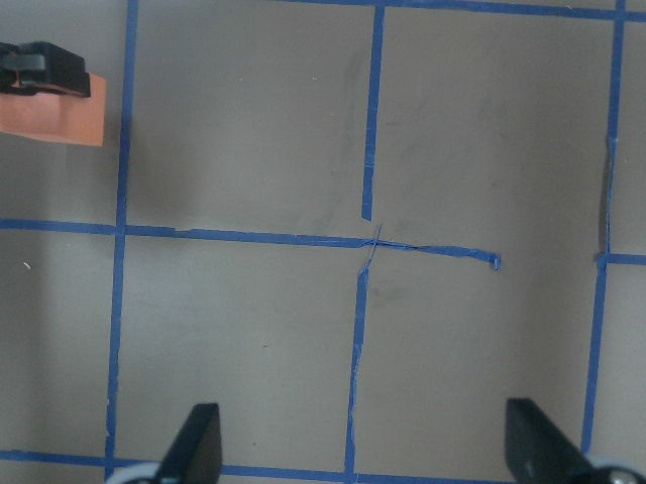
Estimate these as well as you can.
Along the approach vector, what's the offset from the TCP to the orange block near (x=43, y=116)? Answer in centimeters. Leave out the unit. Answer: 21.0
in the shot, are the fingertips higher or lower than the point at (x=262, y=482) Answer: higher
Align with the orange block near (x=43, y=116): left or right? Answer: left
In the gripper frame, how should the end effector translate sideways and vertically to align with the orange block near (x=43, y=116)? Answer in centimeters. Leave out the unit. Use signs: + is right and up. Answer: [-22.9, 13.4]
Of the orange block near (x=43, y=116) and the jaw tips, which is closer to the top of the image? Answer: the orange block near (x=43, y=116)
